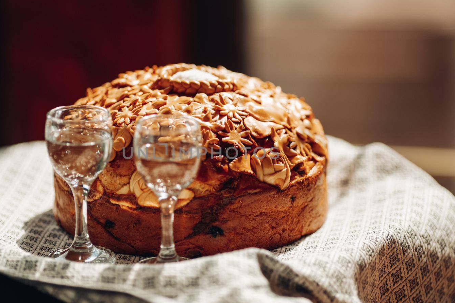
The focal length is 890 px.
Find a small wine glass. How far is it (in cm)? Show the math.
Location: (79, 168)
Edge pixels: (77, 106), (85, 261)
Size in the image = sqrt((85 - 77)^2 + (261 - 106)^2) = 155 px
Actual size: about 11.4 cm
Depth = focal length * actual size / size in the image = 890 * 11.4 / 155 = 65.5 cm
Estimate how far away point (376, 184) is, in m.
0.837
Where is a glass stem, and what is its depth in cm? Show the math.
Location: (167, 230)
Edge pixels: (167, 196), (167, 261)
Size in the image = 261 - 196 = 65 px
Actual size: about 4.8 cm
Depth = focal length * actual size / size in the image = 890 * 4.8 / 65 = 65.7 cm
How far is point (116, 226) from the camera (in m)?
0.707
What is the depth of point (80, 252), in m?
0.684
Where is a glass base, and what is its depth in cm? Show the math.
Location: (85, 255)
Edge pixels: (48, 255), (116, 257)
Size in the image = sqrt((116 - 48)^2 + (257 - 255)^2) = 68 px
Actual size: about 5.3 cm
Depth = focal length * actual size / size in the image = 890 * 5.3 / 68 = 69.4 cm
